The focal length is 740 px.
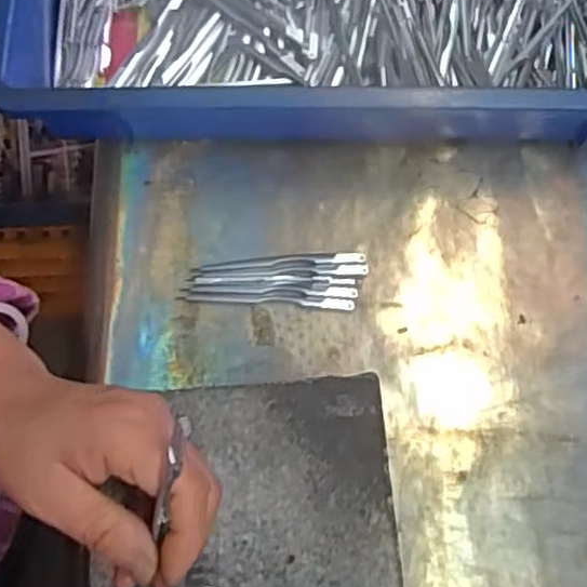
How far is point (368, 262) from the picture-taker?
0.469m

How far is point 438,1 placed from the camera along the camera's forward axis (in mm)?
474

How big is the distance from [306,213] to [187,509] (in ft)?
0.724

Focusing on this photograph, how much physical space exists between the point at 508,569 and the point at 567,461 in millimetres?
70

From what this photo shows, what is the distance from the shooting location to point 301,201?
0.480m

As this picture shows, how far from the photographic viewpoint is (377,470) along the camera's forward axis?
0.382 m

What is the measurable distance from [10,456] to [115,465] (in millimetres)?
50

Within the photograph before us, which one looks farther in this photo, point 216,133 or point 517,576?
point 216,133

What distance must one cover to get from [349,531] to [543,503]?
0.129 meters

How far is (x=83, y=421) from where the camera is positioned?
0.324m

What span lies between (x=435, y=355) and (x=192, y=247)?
0.550 feet

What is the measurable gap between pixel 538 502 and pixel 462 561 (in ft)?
0.184

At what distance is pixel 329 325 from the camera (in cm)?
46.3

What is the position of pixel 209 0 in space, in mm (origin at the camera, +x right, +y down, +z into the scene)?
(-57, -199, 491)

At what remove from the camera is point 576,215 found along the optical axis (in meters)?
0.472

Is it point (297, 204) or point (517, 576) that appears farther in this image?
point (297, 204)

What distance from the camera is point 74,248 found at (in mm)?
776

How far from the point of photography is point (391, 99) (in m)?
0.415

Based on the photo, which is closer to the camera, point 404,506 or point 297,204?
point 404,506

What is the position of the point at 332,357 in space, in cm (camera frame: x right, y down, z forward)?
(2.5, 3.8, 45.8)

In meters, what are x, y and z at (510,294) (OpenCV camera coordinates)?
(0.139, 0.000, 0.463)
